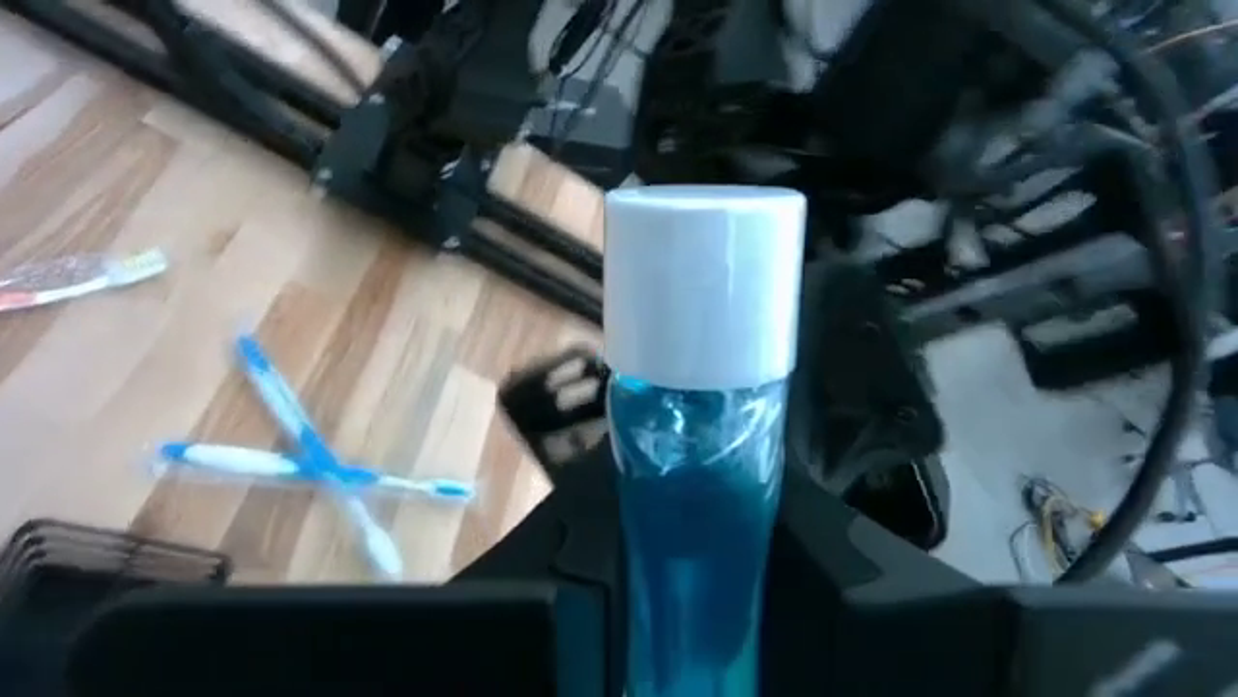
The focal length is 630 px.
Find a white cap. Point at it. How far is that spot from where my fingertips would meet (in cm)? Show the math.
Where the fingertips would meet: at (679, 457), depth ≈ 10.9 cm
White cap: at (705, 244), depth ≈ 6.3 cm
Ahead = object depth - fingertip depth = 6.3 - 10.9 = -4.6 cm
Right of the fingertips ≈ -0.2 cm
Down from the fingertips ≈ -2.9 cm
Straight-line distance = √(ahead² + right² + down²) = √((-4.6)² + (-0.2)² + (-2.9)²) = 5.4 cm
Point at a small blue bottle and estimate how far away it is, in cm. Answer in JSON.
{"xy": [699, 436], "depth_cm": 7.0}
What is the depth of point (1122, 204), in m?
0.135
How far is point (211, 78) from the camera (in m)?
0.441
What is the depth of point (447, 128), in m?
0.443
